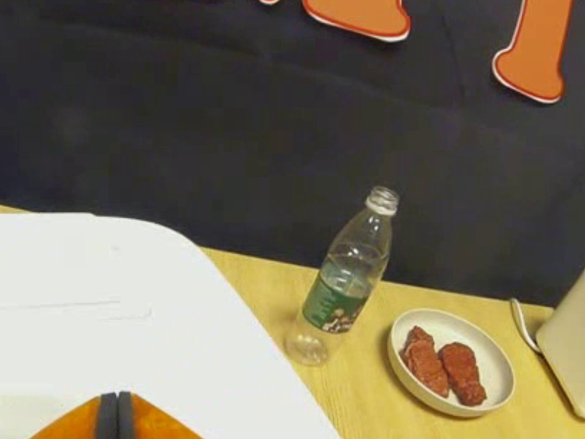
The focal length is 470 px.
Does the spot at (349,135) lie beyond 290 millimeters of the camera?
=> Yes
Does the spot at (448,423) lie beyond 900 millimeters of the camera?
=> No
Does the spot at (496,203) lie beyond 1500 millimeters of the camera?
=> No
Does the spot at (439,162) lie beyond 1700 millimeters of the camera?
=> No
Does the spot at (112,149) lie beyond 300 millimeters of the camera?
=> Yes
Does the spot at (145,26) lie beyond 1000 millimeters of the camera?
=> No
